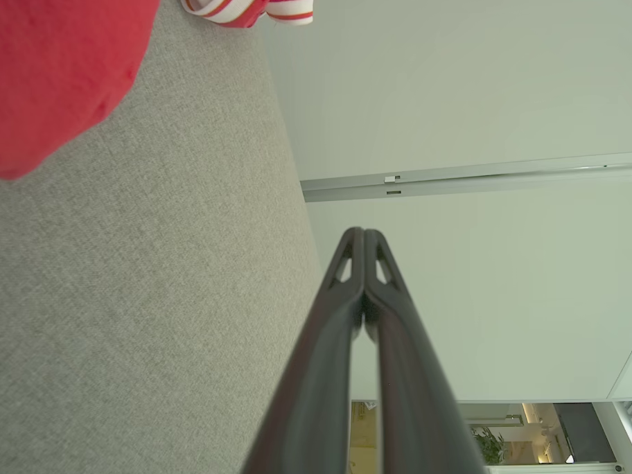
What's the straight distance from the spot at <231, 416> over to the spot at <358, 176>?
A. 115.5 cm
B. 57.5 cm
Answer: B
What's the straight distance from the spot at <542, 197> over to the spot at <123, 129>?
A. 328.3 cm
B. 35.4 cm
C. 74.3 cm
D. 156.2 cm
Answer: C
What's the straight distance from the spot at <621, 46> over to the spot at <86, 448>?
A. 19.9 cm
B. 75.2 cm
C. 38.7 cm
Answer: B
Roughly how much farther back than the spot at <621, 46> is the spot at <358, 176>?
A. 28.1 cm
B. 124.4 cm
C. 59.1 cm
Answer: A
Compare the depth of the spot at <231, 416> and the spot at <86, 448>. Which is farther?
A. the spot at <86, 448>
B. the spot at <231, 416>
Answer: B
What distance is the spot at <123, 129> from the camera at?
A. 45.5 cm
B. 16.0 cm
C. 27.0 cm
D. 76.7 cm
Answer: B
